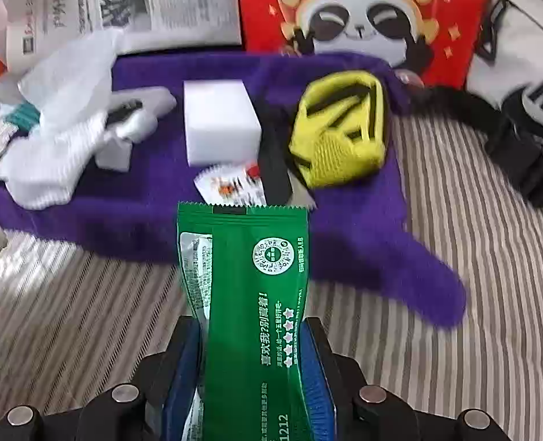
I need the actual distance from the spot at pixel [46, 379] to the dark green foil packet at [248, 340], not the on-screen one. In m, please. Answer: 0.143
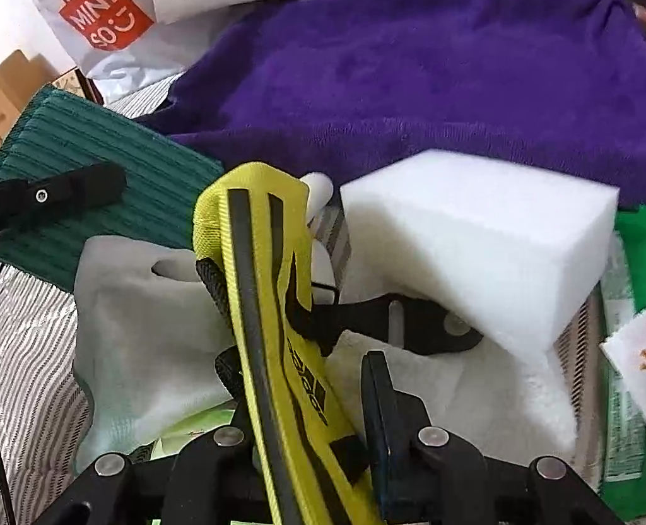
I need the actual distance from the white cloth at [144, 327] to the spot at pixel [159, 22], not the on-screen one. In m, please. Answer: 0.301
